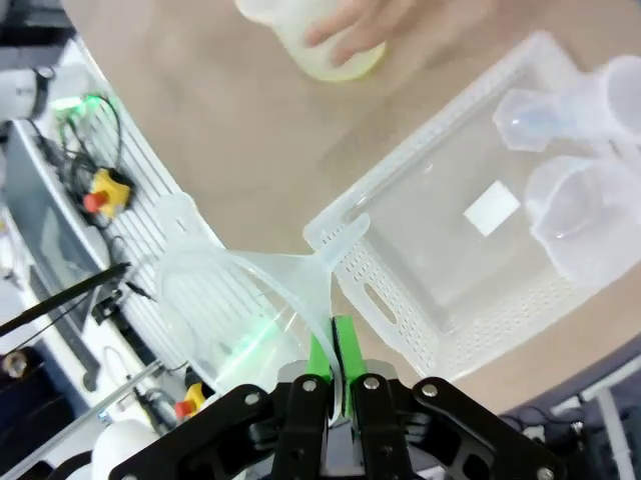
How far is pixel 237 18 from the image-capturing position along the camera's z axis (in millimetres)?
377

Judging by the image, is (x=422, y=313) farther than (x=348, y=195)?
Yes

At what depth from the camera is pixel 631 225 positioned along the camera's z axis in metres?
0.273

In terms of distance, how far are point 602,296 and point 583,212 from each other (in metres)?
0.104

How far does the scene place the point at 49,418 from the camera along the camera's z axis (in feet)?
3.359

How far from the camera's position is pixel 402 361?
1.423 feet

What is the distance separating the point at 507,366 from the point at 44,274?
1.210m

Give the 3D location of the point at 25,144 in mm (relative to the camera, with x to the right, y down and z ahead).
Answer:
(-850, -291, 760)

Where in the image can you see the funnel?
(251, 301)

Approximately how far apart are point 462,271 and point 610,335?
213mm

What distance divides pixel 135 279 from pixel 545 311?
82.4cm

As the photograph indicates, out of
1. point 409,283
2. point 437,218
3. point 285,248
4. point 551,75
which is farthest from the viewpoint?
point 285,248

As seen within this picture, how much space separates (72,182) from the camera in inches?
29.97

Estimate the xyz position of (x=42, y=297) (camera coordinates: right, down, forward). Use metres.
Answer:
(-0.938, 0.173, 0.953)

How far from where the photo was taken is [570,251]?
295 mm

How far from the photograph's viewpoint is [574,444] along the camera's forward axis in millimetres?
1196

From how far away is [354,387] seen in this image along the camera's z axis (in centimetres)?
10.1

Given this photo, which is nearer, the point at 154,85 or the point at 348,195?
the point at 348,195
